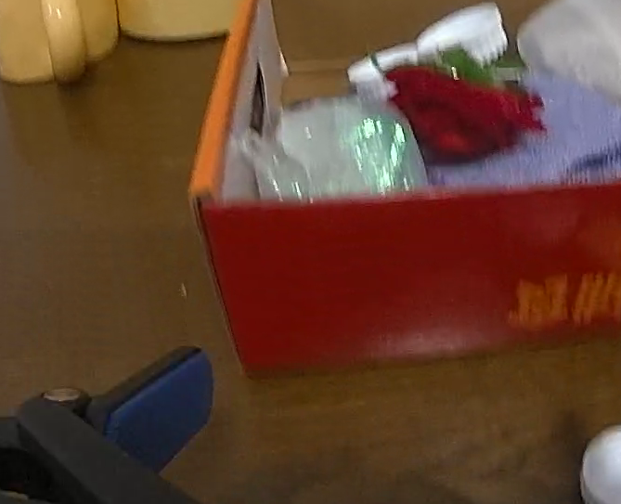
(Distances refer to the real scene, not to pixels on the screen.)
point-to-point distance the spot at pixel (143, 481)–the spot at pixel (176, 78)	36.3 cm
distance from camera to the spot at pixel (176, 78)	41.2 cm
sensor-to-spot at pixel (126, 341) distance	24.7 cm
